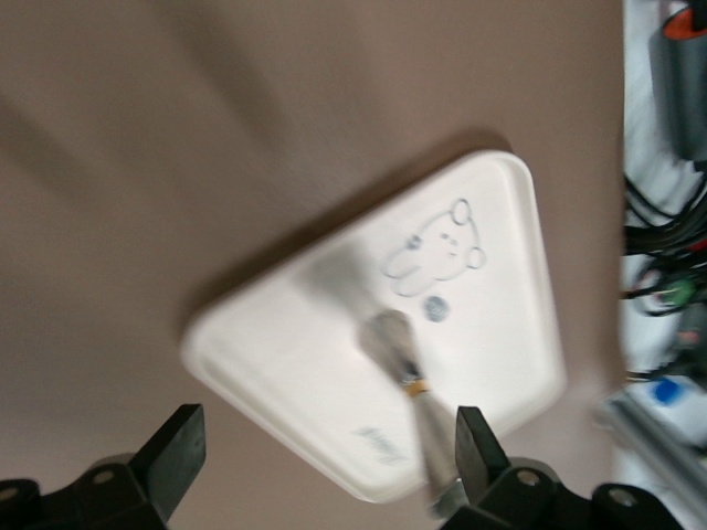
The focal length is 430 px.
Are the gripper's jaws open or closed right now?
The jaws are open, with a wide gap between them.

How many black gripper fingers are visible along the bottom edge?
two

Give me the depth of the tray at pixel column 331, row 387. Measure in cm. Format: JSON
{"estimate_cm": 30.6}

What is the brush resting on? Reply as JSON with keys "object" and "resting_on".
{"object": "brush", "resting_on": "white tray"}

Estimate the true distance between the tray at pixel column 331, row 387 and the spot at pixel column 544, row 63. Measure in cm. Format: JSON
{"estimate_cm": 23.8}

